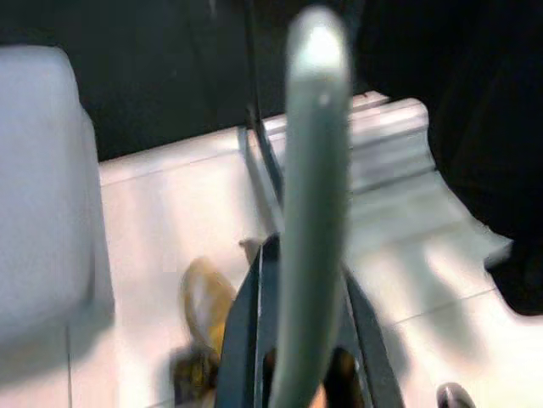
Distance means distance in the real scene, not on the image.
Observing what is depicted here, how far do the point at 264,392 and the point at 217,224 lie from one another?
0.820 m

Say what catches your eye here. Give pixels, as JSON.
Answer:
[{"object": "hanger", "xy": [313, 171]}]

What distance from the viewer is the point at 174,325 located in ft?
2.558

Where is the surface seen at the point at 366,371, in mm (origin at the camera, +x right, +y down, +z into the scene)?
(17, 32, 65)

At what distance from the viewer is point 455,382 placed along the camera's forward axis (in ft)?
2.385

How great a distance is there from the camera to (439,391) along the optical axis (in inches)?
28.18

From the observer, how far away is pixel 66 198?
0.570 meters

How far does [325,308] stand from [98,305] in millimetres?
617

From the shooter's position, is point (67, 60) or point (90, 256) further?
point (67, 60)

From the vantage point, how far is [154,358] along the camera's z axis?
2.461 ft

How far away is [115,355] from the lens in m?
0.756

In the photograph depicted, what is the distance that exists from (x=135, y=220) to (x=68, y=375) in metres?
0.364

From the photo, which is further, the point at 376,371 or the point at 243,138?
the point at 243,138

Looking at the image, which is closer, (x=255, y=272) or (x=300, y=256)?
(x=300, y=256)

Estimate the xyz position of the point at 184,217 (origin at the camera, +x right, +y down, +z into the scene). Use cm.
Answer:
(-23.1, 3.5, 87.7)

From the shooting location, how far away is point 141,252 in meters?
0.844

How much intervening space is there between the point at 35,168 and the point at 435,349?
87.4cm

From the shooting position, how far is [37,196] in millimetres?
563
